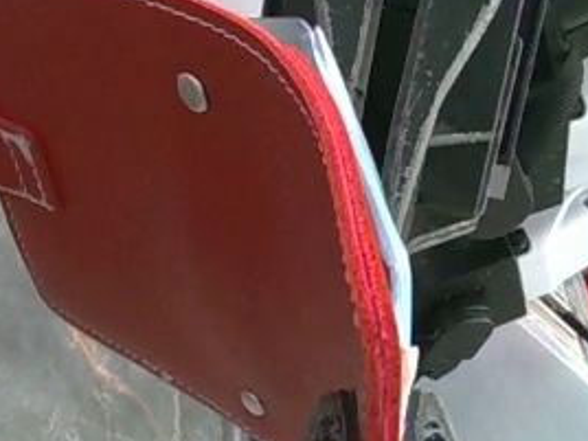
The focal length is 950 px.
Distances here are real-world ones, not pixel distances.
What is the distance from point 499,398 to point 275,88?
66.2 centimetres

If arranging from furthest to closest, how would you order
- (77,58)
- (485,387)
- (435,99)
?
(485,387), (435,99), (77,58)

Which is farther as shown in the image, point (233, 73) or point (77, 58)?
point (77, 58)

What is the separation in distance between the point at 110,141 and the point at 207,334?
3.7 cm

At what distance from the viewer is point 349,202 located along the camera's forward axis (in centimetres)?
11.7

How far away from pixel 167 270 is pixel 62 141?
27 mm

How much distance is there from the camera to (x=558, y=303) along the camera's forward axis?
3.368ft

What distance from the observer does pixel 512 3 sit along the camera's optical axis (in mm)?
238

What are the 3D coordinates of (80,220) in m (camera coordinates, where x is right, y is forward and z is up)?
(-0.037, 0.172, 0.000)

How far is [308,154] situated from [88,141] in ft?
0.161

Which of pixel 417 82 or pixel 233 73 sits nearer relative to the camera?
pixel 233 73

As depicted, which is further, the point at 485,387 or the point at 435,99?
the point at 485,387

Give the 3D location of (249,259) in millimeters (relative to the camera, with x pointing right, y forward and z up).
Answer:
(-6, 144, -6)

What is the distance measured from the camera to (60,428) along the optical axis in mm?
381

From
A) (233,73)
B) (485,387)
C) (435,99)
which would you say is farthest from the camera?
(485,387)

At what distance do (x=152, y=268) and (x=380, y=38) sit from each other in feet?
0.327

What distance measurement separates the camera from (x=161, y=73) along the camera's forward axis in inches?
5.22

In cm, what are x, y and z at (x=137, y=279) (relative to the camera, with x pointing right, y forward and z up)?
(-2.7, 17.1, -1.1)

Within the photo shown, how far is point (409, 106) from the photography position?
0.639ft

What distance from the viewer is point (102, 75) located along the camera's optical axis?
142 mm

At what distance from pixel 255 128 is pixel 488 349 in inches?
27.22

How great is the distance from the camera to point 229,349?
0.536 feet

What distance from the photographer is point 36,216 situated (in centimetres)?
18.0
